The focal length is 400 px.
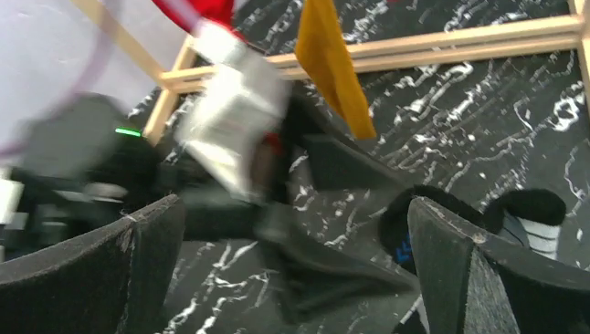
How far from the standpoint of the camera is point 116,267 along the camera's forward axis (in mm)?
100

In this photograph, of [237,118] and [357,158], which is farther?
[357,158]

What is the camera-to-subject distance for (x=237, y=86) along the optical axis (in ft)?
0.62

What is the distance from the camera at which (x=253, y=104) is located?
0.20 m

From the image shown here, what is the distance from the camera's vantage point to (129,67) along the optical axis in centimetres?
70.1

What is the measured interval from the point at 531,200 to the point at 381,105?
226 millimetres

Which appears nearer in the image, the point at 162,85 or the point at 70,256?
the point at 70,256

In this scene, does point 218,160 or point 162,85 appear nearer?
point 218,160

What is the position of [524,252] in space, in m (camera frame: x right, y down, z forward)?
(0.053, 0.020, 0.089)

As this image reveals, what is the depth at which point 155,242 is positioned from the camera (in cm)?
12.3

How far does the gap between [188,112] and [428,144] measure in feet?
1.22

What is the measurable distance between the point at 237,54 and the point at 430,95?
1.136 ft

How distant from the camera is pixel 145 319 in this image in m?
0.12

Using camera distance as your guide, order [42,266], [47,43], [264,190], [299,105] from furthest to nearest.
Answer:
[47,43] → [299,105] → [264,190] → [42,266]

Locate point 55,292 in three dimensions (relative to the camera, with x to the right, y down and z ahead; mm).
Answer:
(-45, 24, 77)

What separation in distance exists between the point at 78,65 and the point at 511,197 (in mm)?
655

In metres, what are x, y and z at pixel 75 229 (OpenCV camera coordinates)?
(-0.119, 0.034, 0.220)

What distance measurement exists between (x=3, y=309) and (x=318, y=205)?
41.9cm

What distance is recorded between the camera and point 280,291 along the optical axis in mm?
232

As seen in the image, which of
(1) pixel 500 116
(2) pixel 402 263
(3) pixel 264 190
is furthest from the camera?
(1) pixel 500 116

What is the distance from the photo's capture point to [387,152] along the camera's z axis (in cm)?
47.2

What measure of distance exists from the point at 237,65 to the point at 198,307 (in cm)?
36.4

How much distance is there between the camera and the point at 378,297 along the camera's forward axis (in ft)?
0.84
